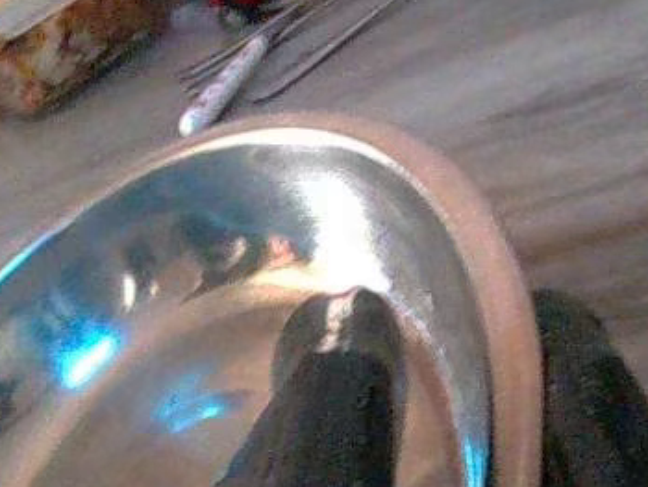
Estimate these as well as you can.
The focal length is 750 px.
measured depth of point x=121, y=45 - 0.481 meters
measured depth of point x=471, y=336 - 0.093 meters
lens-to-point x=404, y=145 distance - 0.120 meters
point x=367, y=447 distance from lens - 0.067 meters
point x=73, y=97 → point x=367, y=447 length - 0.442 meters
